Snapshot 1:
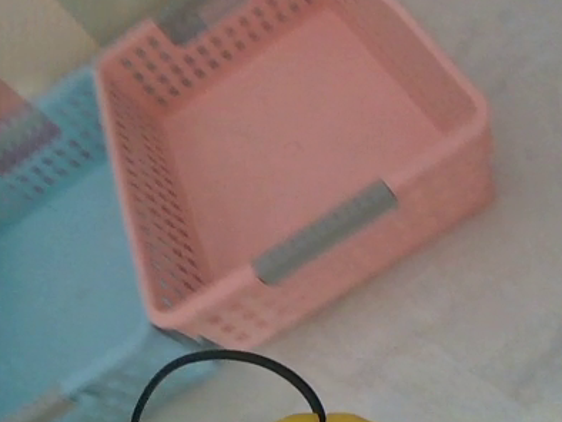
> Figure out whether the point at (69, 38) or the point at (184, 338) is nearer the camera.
the point at (184, 338)
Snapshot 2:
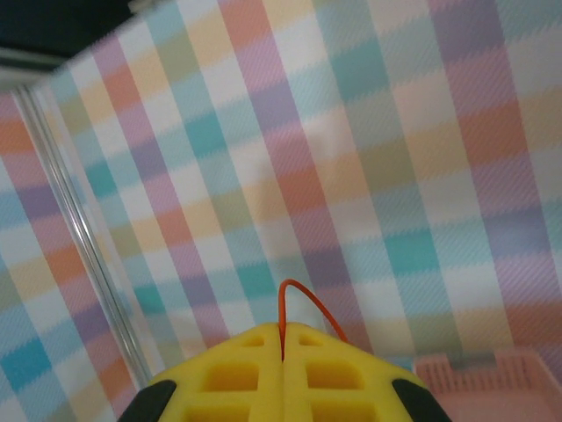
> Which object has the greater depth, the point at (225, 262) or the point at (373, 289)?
the point at (225, 262)
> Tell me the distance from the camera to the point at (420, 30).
57.1 centimetres
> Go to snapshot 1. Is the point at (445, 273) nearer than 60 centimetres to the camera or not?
yes
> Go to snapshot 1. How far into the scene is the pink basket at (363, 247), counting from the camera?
31.2 centimetres
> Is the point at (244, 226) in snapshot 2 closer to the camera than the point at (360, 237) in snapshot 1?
no
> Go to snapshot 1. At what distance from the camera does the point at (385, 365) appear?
31.5 centimetres
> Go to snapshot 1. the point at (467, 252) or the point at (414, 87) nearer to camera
the point at (467, 252)
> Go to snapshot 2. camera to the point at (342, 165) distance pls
67.1 centimetres
